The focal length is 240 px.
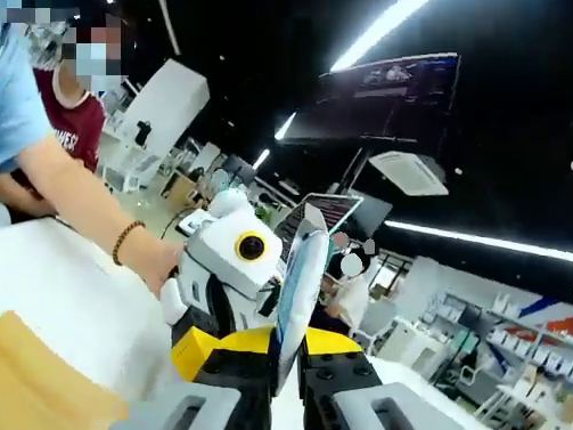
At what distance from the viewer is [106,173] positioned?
1912 mm

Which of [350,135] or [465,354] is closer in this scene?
[350,135]

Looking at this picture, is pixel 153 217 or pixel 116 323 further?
pixel 153 217

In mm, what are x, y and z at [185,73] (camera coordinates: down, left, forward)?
(-2685, 1927, 3695)

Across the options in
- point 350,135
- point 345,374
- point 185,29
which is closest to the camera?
point 345,374

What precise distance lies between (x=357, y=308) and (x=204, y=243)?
198.7 centimetres

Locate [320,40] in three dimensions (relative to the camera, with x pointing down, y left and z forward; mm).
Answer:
(-1868, -357, 2059)

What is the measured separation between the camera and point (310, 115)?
0.778 m

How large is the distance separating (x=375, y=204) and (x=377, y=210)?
0.060 m

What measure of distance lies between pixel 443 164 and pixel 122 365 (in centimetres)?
326.1

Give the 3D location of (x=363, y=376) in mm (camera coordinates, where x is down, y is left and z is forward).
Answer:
(52, -25, 62)

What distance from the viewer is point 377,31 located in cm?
130.5

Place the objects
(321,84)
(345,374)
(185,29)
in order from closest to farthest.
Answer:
(345,374) < (321,84) < (185,29)

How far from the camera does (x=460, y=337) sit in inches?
103.58

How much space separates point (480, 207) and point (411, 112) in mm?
3403

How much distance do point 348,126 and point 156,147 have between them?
13.932 ft

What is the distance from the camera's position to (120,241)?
0.228 meters

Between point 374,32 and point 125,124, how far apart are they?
405.0 cm

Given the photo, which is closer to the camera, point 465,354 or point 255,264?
point 255,264

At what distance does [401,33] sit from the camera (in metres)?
1.509

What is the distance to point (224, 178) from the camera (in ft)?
13.161

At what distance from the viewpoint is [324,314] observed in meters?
1.970

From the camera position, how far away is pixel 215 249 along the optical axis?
19.1 cm
